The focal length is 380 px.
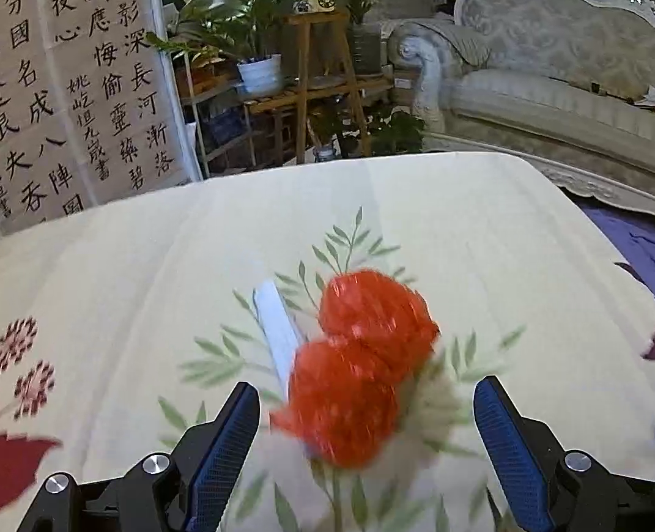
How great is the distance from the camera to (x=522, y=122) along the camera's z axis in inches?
51.26

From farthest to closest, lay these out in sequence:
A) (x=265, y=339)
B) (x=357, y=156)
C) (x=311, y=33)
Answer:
1. (x=357, y=156)
2. (x=311, y=33)
3. (x=265, y=339)

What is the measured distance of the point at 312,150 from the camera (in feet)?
4.538

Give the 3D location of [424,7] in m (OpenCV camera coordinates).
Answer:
(0.912, -2.698, 3.114)

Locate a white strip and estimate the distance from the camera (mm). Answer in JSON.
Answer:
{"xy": [279, 332], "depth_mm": 177}

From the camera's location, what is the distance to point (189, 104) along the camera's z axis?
121.2 cm

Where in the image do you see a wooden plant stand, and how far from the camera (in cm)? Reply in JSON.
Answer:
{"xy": [312, 84], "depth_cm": 121.6}

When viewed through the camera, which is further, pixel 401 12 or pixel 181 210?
pixel 401 12

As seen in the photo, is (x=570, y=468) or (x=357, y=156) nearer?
(x=570, y=468)

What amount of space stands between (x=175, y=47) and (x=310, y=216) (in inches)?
38.07

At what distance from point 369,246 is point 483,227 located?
8.2cm

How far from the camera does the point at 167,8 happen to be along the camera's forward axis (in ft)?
3.132

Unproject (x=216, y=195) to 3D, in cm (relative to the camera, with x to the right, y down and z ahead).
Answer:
(-10.1, -6.4, 32.8)

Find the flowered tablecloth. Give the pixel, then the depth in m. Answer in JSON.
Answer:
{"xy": [104, 274], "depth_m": 0.256}

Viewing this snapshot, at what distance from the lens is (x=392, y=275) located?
8.54 inches

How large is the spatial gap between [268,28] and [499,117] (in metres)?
0.976

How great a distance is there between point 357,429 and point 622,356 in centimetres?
14.4

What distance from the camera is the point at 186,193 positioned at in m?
0.340

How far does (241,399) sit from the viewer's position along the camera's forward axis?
10.4 cm

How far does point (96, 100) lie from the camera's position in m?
0.787
